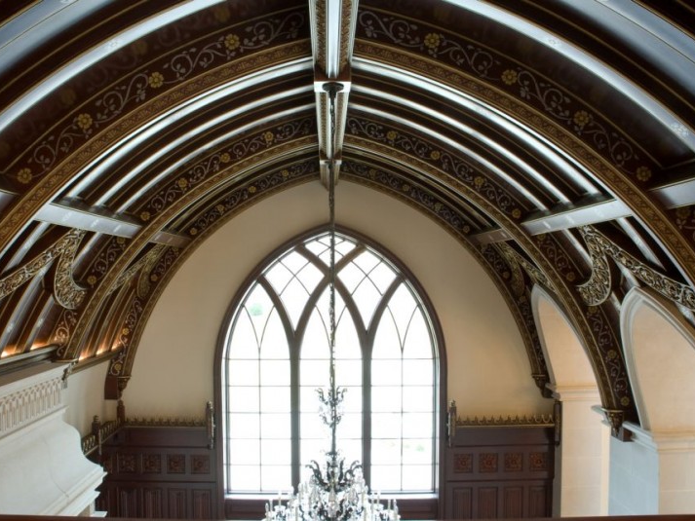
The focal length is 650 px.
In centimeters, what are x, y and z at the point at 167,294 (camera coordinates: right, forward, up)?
(-258, 925, -49)

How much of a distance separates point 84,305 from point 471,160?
13.8 ft

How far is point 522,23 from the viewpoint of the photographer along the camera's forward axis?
3.19 m

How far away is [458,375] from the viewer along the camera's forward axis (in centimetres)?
939

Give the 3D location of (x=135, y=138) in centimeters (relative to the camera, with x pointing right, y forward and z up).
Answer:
(-146, 443, 84)

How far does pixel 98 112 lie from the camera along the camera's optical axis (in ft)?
12.3

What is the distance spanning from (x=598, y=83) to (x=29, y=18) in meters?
2.91

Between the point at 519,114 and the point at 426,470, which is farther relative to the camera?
the point at 426,470

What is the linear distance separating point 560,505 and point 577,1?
25.5 feet

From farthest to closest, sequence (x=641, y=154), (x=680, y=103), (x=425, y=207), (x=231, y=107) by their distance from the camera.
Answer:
(x=425, y=207), (x=231, y=107), (x=641, y=154), (x=680, y=103)

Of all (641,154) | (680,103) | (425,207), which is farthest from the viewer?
(425,207)

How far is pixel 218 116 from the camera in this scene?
4.91m

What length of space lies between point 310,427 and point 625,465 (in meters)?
4.47

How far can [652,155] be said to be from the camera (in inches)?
146

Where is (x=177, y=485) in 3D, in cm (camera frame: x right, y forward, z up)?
(-242, 922, -322)

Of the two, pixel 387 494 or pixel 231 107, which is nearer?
pixel 231 107

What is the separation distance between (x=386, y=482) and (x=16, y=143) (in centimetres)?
766

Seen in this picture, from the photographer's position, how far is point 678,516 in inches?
70.9

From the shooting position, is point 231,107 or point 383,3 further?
point 231,107

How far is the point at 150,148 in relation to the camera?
5.04m

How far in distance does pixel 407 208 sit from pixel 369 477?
4013mm

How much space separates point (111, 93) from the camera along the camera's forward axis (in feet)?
12.3

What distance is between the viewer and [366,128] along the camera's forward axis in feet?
21.4
